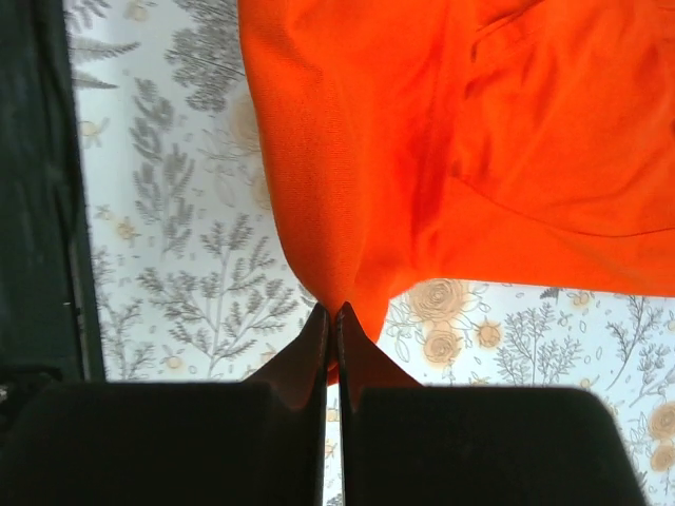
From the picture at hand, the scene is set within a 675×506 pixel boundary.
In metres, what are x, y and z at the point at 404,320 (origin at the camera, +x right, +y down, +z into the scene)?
(0.049, 0.047, 0.308)

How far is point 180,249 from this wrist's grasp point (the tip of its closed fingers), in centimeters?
16.0

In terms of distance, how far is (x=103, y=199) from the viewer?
0.840 feet

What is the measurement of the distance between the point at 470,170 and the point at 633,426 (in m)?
0.291

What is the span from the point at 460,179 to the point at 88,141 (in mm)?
234

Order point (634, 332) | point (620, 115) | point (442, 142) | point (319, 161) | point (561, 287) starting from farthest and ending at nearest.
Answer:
point (634, 332)
point (561, 287)
point (620, 115)
point (442, 142)
point (319, 161)

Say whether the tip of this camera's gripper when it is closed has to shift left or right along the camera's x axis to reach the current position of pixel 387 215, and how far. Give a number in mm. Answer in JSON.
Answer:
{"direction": "right", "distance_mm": 34}

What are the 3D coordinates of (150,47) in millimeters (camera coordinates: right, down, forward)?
(-110, -123, 240)

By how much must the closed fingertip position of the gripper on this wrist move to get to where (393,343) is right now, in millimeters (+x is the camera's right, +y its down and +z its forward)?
(43, 45, 162)

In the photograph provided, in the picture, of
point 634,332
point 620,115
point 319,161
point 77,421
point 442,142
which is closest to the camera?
point 77,421

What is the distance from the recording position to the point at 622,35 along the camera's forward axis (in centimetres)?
27.2

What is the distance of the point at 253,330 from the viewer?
292 millimetres

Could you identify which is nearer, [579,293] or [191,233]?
[191,233]

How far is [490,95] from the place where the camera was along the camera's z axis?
0.867 ft

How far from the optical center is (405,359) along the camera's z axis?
1.037 feet

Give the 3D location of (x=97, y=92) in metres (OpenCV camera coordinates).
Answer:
(-0.141, -0.097, 0.241)

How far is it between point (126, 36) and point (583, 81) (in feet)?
0.951

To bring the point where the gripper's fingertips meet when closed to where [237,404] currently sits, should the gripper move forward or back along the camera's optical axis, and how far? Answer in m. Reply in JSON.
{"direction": "back", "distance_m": 0.116}

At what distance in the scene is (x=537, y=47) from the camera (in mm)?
262

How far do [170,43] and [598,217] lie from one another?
30.7 cm

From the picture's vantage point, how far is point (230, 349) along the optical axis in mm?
292

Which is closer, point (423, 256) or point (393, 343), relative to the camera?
point (423, 256)

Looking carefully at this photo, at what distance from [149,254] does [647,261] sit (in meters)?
0.362

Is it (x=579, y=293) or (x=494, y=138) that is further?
(x=579, y=293)

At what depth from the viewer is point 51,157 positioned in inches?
9.67

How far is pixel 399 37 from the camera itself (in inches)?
9.40

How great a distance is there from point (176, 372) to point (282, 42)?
0.234m
